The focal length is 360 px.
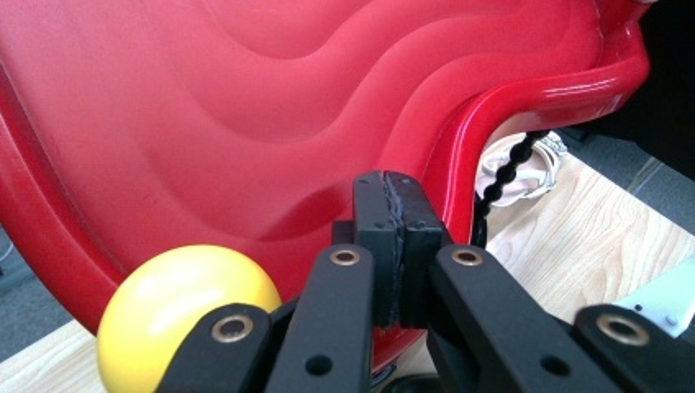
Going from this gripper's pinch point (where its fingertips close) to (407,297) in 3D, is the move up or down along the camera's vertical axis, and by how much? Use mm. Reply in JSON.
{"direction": "down", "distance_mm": 18}

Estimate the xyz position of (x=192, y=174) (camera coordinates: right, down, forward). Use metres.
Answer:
(-0.054, -0.008, 0.126)

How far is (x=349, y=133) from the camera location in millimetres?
143

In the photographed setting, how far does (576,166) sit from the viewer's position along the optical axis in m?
0.561

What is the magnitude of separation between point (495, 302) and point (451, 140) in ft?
0.282

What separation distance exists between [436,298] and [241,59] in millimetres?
107

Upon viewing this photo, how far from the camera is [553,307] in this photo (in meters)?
0.425

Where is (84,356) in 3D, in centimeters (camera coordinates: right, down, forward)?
(-27.3, 16.8, 36.7)

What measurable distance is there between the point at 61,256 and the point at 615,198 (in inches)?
25.40

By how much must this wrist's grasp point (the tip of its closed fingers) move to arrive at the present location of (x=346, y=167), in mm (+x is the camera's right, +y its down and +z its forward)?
(-10, -18, 29)

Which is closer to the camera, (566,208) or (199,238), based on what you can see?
(199,238)

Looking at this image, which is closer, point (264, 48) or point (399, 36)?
point (264, 48)

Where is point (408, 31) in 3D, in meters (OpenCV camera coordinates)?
(0.028, -0.074, 0.159)

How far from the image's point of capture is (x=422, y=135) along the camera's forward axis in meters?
0.154

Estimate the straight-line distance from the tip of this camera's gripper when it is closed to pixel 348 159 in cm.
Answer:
3.7

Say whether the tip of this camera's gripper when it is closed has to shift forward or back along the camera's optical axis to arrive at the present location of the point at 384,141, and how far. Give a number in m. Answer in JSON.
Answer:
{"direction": "forward", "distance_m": 0.038}

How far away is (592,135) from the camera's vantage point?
148.5 centimetres

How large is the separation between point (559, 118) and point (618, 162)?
1.611 metres

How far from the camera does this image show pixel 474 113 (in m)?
0.138

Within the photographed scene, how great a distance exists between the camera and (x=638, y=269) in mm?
460

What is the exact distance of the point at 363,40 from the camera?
5.91 inches

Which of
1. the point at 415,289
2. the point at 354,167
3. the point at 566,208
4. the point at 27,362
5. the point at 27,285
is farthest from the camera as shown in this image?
the point at 27,285

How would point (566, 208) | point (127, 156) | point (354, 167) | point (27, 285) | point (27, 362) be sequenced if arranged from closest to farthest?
point (127, 156)
point (354, 167)
point (27, 362)
point (566, 208)
point (27, 285)

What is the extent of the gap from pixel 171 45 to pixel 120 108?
28 mm

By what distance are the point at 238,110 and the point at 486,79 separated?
0.117 m

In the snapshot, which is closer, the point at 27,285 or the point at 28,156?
the point at 28,156

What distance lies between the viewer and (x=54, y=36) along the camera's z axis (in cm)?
10.9
